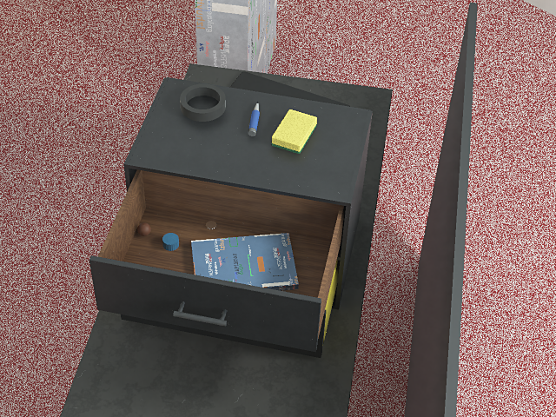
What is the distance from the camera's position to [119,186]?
3.56 metres

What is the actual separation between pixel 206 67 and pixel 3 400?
113.5cm

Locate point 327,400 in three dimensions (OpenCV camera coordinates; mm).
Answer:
(105, 406, 2129)

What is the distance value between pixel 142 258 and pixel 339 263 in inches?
17.65

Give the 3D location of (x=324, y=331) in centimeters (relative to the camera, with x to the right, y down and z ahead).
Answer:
(10.0, 26.5, 218.0)

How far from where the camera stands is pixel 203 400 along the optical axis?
2120 millimetres

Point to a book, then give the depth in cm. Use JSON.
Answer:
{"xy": [248, 261], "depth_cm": 213.0}

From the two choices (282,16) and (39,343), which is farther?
(282,16)

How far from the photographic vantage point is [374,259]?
11.018 ft

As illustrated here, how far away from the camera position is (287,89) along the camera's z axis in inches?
110.81

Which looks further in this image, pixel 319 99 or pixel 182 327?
pixel 319 99

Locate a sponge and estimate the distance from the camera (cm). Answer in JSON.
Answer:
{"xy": [294, 131], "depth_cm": 215.3}

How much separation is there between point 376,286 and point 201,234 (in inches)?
47.21

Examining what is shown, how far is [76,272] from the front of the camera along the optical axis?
3.28 meters

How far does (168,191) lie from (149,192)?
0.05 metres

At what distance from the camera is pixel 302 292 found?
82.54 inches

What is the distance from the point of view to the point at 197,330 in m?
2.21

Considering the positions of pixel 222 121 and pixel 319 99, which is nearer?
pixel 222 121

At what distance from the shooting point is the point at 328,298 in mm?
2144
